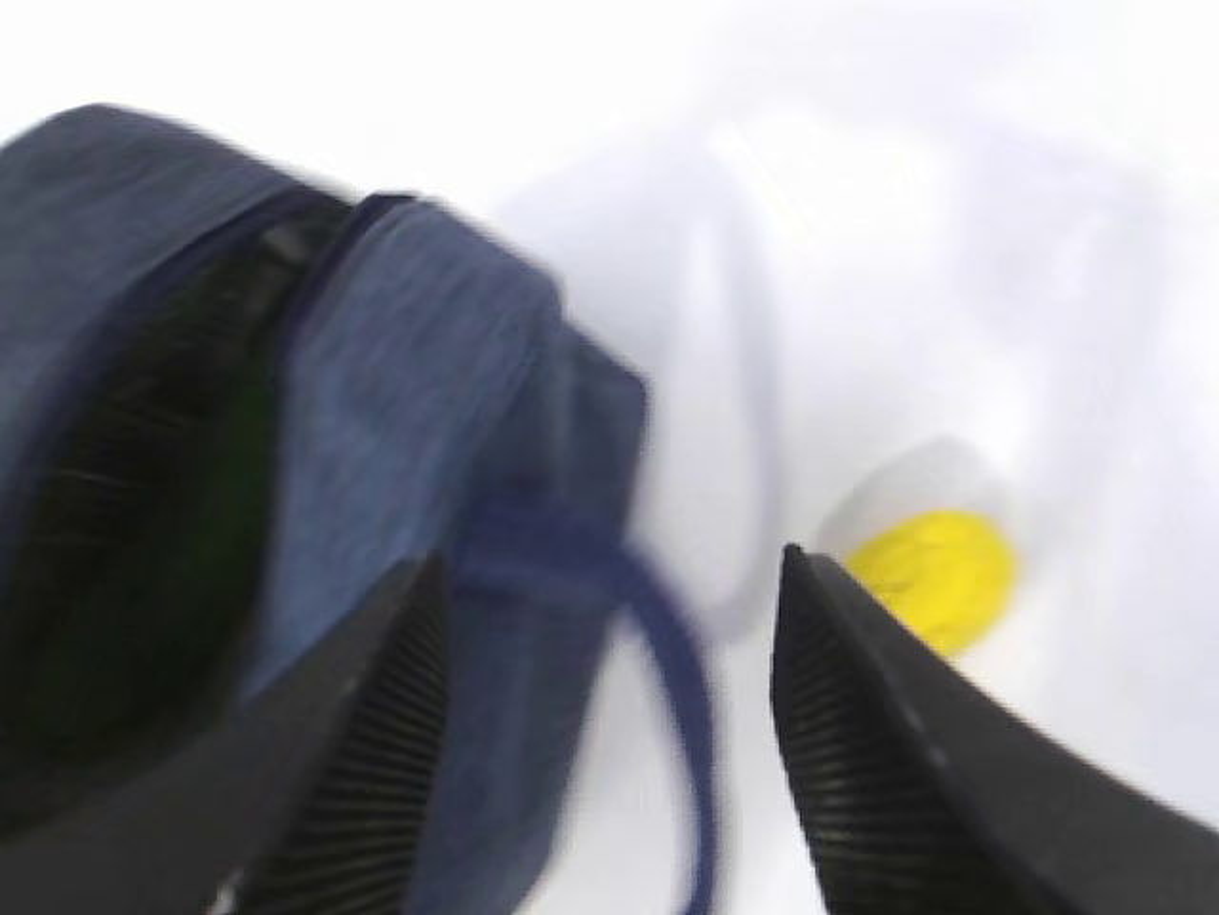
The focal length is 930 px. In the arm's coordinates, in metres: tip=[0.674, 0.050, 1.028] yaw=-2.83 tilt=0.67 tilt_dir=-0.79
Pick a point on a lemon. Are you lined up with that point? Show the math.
Lemon: pixel (932, 572)
Going straight down, the gripper lands at: (809, 590)
Gap right in the picture ≈ 0.041 m
Gap up in the picture ≈ 0.006 m
Picture right, in the arm's axes = (cos(yaw), sin(yaw)) = (cos(-2.83), sin(-2.83)) = (-0.952, -0.307)
Picture up, in the arm's axes = (-sin(yaw), cos(yaw)) = (0.307, -0.952)
Move = gap right × picture right + gap up × picture up = 0.041 × (-0.952, -0.307) + 0.006 × (0.307, -0.952) = (-0.037, -0.018) m
Goal = tip + move = (0.674, 0.050) + (-0.037, -0.018) = (0.637, 0.032) m
Distance to move = √((-0.037)² + (-0.018)²) = 0.041 m
Lined up (within 0.02 m)? 0.041 ≥ 0.02, so no
